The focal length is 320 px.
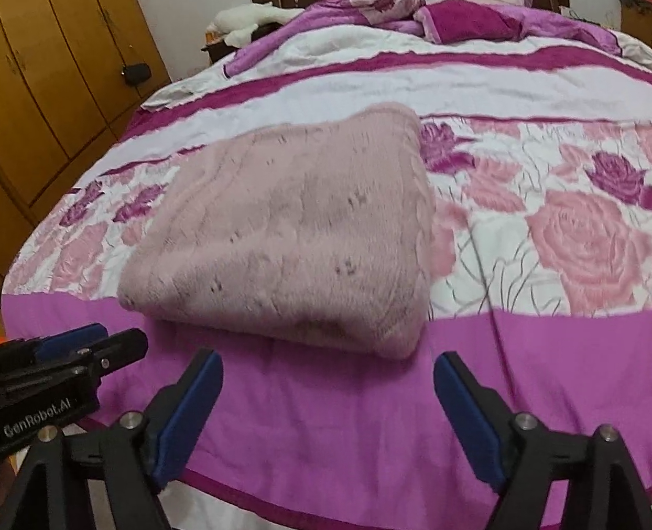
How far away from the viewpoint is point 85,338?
0.551 feet

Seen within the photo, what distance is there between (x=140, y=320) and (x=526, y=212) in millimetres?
335

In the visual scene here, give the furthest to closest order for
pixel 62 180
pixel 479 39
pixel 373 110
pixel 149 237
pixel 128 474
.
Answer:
pixel 62 180 > pixel 479 39 > pixel 373 110 > pixel 149 237 > pixel 128 474

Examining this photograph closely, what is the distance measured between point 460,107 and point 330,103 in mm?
193

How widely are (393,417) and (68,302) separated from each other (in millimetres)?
360

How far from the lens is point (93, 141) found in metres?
1.52

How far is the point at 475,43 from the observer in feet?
1.88

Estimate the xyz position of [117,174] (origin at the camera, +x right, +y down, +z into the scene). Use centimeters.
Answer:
(-37.7, -16.4, 47.7)

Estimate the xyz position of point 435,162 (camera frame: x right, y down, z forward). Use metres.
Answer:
(0.104, -0.098, 0.281)

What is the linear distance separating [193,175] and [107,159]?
21.46 inches

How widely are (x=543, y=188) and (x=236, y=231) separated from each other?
0.836 feet

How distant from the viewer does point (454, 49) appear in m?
0.57

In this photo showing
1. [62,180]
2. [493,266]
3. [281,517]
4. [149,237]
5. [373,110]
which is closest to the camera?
[281,517]

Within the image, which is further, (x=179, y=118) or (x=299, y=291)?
(x=179, y=118)

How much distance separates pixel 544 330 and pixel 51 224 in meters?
0.76

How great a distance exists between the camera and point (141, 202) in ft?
1.20

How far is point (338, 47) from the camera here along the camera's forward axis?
2.181ft

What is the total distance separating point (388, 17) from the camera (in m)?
0.71

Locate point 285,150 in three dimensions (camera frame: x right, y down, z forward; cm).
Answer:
(-3.7, -10.4, 27.6)

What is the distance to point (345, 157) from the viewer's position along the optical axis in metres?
0.20

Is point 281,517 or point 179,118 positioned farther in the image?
point 179,118

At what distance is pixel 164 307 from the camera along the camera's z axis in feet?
0.62

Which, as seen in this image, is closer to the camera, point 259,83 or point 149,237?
point 149,237
